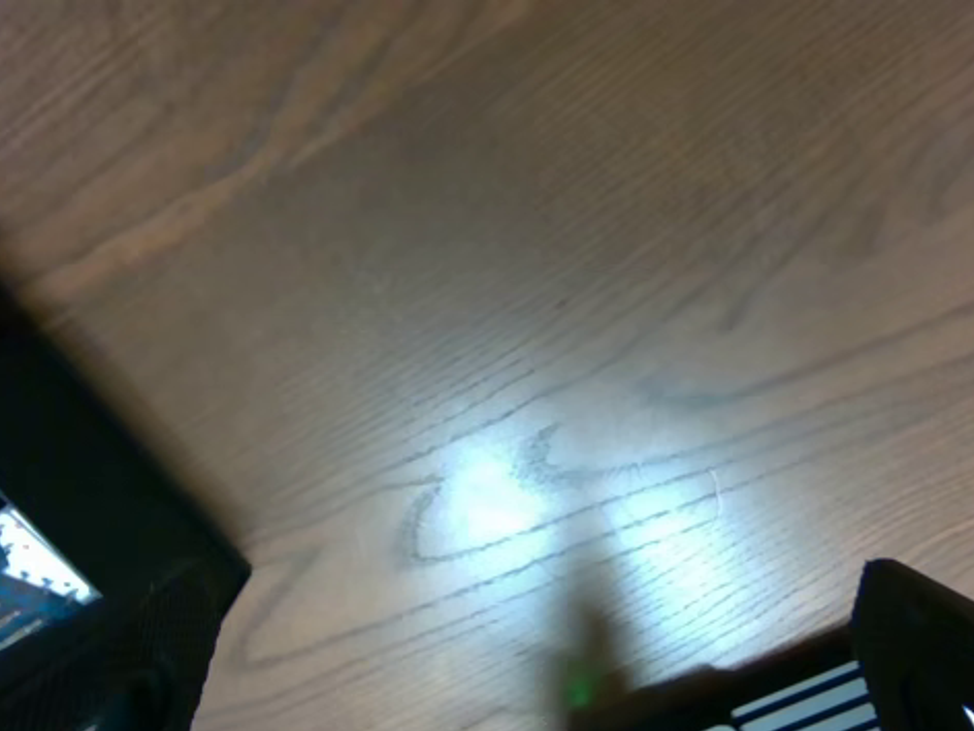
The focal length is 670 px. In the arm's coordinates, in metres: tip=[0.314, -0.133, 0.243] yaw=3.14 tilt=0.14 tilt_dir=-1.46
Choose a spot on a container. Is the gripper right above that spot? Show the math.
Container: pixel (60, 475)
Spot straight below the gripper: (539, 293)
Offset right in the image ≈ -0.232 m
Offset up in the image ≈ -0.082 m
Image right, in the arm's axes = (cos(yaw), sin(yaw)) = (cos(3.14), sin(3.14)) = (-1.000, 0.002)
Image up, in the arm's axes = (-sin(yaw), cos(yaw)) = (-0.002, -1.000)
Move = offset right × image right + offset up × image up = -0.232 × (-1.000, 0.002) + (-0.082) × (-0.002, -1.000) = (0.232, 0.082) m
Target = tip + move = (0.314, -0.133) + (0.232, 0.082) = (0.546, -0.051) m
Distance to move = √(0.232² + 0.082²) = 0.246 m
Lined up (within 0.02 m)? 0.246 ≥ 0.02, so no
